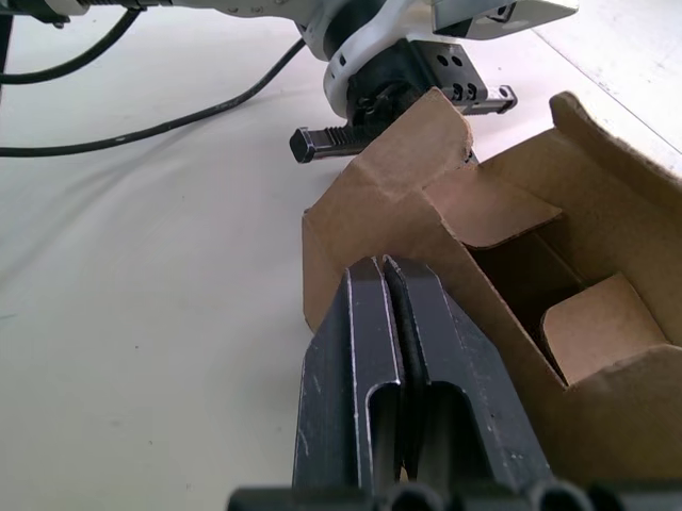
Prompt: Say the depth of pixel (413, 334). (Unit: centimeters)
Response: 6.8 centimeters

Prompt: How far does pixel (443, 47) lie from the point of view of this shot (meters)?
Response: 0.188 meters

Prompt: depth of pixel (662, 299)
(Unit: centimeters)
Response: 9.2 centimeters

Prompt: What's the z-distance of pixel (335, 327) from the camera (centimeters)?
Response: 7.1 centimeters

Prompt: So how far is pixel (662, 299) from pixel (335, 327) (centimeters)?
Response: 7.5 centimeters

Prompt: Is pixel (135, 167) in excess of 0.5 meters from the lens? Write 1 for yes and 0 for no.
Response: 0

